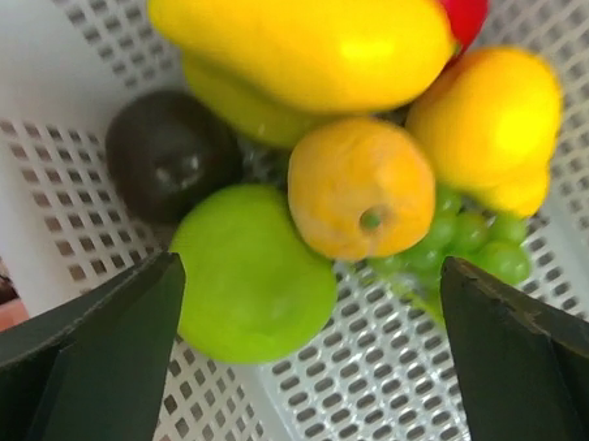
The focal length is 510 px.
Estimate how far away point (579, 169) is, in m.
0.257
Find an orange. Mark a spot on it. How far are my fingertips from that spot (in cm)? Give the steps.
Where the fingertips would meet: at (310, 265), depth: about 14.9 cm
Orange: at (362, 184), depth: about 18.9 cm
Ahead = object depth - fingertip depth = 18.9 - 14.9 = 4.0 cm
Right of the fingertips: about 1.8 cm
Down from the fingertips: about -2.5 cm
Straight-line distance = sqrt(ahead^2 + right^2 + down^2) = sqrt(4.0^2 + 1.8^2 + (-2.5)^2) = 5.0 cm
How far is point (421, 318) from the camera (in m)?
0.278
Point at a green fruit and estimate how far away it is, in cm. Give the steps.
Pixel: (261, 292)
Opposite edges: (245, 184), (262, 360)
Size in the image = sqrt((262 - 245)^2 + (360 - 184)^2) = 177 px
Real size: about 7.5 cm
Depth = focal length * real size / size in the image = 510 * 7.5 / 177 = 21.6 cm
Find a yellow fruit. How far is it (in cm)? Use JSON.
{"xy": [325, 25], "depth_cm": 18.2}
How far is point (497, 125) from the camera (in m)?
0.215
